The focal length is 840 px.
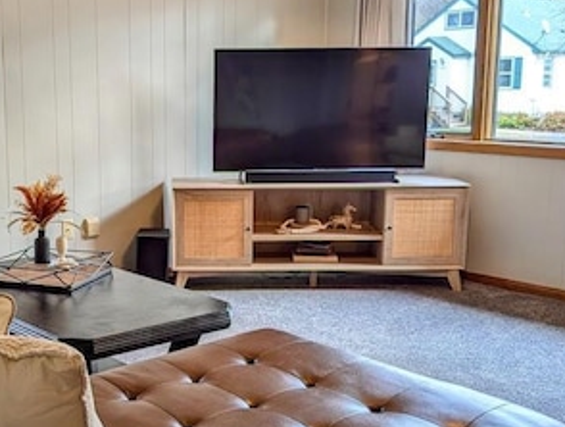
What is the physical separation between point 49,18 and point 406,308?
2.49 metres

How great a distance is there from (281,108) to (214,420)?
3.46 metres

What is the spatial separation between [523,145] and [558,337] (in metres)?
1.33

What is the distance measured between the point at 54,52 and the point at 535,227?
2.90 metres

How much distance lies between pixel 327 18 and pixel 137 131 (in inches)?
68.1

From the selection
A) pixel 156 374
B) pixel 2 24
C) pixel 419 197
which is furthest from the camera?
pixel 419 197

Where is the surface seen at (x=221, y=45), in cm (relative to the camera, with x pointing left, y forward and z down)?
(39, 539, -107)

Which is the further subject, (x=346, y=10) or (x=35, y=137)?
(x=346, y=10)

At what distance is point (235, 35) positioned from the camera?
545 cm

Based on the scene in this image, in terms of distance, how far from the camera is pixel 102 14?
186 inches

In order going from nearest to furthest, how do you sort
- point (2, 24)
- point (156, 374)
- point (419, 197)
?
1. point (156, 374)
2. point (2, 24)
3. point (419, 197)

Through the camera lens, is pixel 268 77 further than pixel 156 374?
Yes

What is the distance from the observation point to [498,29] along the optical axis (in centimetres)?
521

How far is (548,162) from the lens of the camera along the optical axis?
499cm

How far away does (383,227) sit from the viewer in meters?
5.07

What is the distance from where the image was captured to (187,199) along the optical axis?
4866mm

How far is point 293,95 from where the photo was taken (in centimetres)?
512

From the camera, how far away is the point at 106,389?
6.55ft

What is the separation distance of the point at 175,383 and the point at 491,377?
1897mm

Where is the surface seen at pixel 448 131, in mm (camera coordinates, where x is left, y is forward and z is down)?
(-1029, 5516, -511)

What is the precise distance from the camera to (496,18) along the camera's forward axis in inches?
205

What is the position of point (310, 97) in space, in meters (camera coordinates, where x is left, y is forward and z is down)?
(-0.16, 5.13, -0.70)
